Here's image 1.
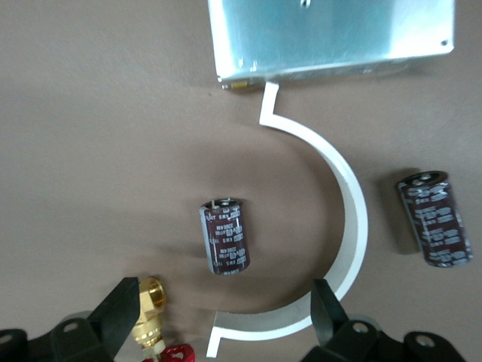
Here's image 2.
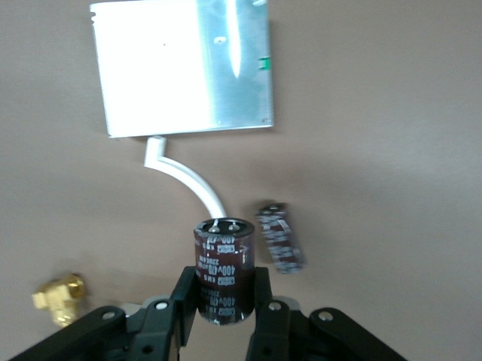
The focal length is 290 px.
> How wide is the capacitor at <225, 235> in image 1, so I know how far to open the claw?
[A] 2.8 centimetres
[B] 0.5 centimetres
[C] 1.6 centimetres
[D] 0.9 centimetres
[A] 2.8 centimetres
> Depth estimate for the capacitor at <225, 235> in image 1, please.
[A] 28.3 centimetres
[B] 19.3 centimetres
[B] 19.3 centimetres
